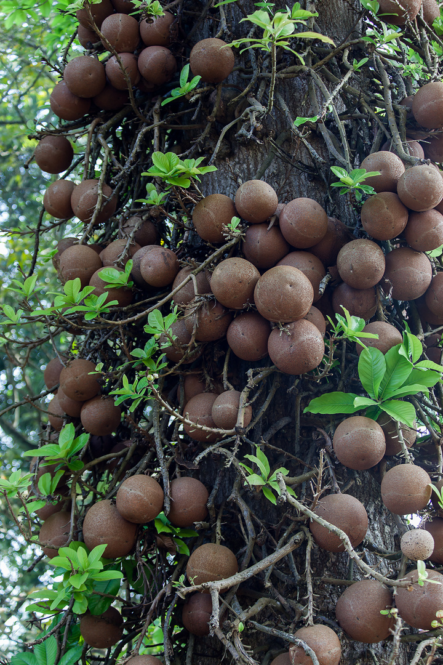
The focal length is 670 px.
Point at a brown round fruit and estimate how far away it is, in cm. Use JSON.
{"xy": [365, 611], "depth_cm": 177.2}
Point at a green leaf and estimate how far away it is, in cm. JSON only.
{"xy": [333, 404], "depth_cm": 201.9}
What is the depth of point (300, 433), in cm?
219.3
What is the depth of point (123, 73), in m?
2.351
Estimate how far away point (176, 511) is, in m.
2.011
